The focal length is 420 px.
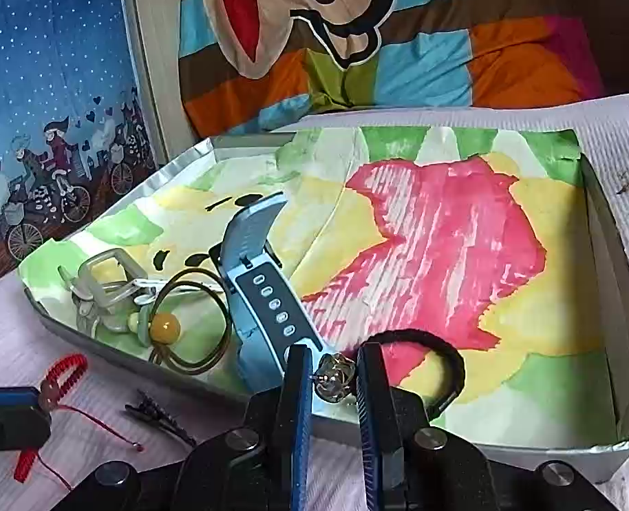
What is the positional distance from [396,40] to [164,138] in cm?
80.8

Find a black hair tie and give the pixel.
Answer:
(435, 357)

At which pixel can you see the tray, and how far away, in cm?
(624,282), 16.9 cm

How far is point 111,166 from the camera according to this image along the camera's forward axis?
1043 mm

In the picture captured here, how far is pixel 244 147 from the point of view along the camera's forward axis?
1.308 ft

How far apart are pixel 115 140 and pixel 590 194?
1.12m

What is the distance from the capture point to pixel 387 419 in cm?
8.4

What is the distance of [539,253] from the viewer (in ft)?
0.77

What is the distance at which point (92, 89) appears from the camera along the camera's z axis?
36.81 inches

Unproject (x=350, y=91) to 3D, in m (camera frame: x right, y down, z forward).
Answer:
(0.105, -0.481, 1.180)

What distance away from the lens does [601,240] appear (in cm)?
21.1

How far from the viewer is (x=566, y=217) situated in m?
0.25

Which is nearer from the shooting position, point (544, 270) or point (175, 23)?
point (544, 270)

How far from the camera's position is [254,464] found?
0.07 meters

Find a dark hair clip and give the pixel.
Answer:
(156, 416)

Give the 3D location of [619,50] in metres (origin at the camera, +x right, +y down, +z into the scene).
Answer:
(1.027, -0.693, 1.031)

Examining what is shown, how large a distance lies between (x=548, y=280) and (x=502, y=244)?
4.2 centimetres

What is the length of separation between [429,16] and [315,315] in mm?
1213

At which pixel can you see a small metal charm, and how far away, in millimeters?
(333, 379), 112 millimeters

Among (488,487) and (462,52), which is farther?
(462,52)

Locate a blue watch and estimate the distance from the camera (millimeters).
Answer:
(259,288), 166 millimeters

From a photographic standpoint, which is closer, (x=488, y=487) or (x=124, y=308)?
(x=488, y=487)
